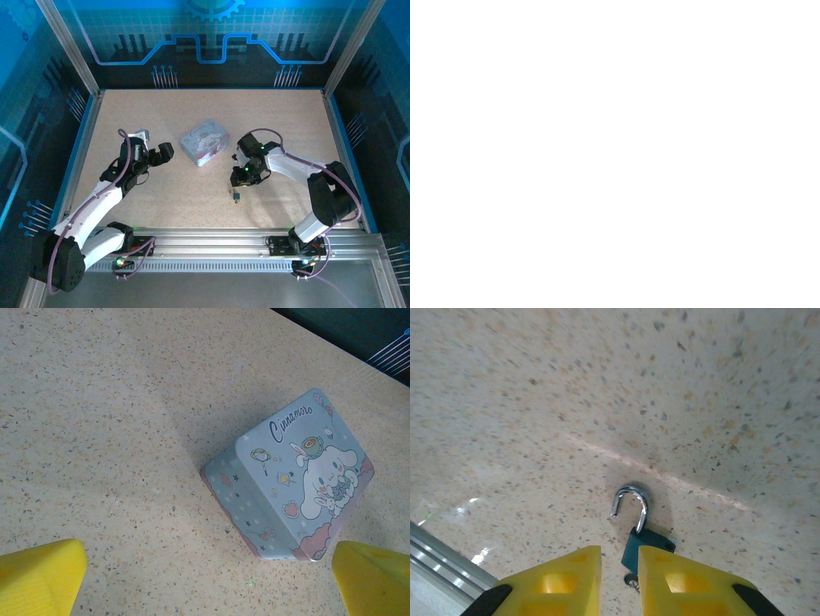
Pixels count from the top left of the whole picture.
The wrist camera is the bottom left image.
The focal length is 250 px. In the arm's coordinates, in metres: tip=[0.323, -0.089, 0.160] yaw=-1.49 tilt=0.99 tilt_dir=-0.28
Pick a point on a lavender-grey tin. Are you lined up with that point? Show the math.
Lavender-grey tin: pixel (287, 487)
Going straight down, the gripper lands at: (127, 564)
Error right in the picture ≈ 0.120 m
Error up in the picture ≈ 0.066 m
Picture right, in the arm's axes = (cos(yaw), sin(yaw)) = (cos(-1.49), sin(-1.49)) = (0.081, -0.997)
Picture up, in the arm's axes = (-sin(yaw), cos(yaw)) = (0.997, 0.081)
Move = error right × picture right + error up × picture up = 0.120 × (0.081, -0.997) + 0.066 × (0.997, 0.081) = (0.076, -0.114) m
Target = tip + move = (0.323, -0.089) + (0.076, -0.114) = (0.399, -0.203) m
Distance to move = √(0.076² + (-0.114)²) = 0.137 m
Lined up (within 0.02 m)? 0.137 ≥ 0.02, so no
